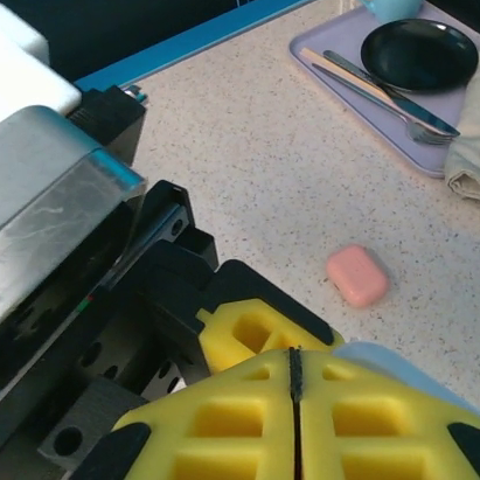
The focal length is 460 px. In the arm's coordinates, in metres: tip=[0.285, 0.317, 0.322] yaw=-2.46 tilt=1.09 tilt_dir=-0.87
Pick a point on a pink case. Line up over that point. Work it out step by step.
Pink case: at (357, 276)
Going straight down, the gripper lands: below the image
Error right in the image ≈ 0.045 m
Error up in the image ≈ 0.168 m
Image right, in the arm's axes = (cos(yaw), sin(yaw)) = (cos(-2.46), sin(-2.46)) = (-0.777, -0.630)
Image up, in the arm's axes = (-sin(yaw), cos(yaw)) = (0.630, -0.777)
Move = error right × image right + error up × image up = 0.045 × (-0.777, -0.630) + 0.168 × (0.630, -0.777) = (0.071, -0.159) m
New position = tip + move = (0.285, 0.317) + (0.071, -0.159) = (0.356, 0.158) m
Distance to move = √(0.071² + (-0.159)²) = 0.174 m
Lined up before the move (within 0.02 m)? 0.174 ≥ 0.02, so no
